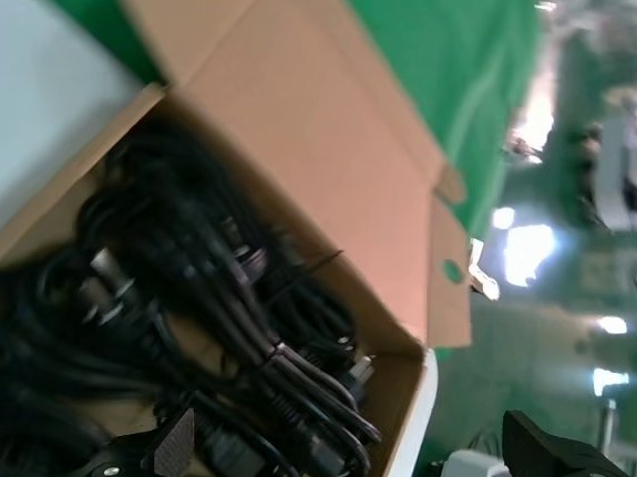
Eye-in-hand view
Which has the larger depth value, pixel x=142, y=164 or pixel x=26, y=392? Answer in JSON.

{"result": "pixel x=142, y=164"}

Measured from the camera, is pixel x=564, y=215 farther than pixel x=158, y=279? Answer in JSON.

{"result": true}

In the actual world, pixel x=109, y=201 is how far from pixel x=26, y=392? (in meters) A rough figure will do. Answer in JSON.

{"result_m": 0.09}

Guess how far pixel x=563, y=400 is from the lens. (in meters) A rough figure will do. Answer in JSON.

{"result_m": 2.76}

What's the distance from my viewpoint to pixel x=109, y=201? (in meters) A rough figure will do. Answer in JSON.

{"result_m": 0.20}

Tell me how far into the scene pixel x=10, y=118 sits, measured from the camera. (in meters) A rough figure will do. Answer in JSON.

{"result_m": 0.19}

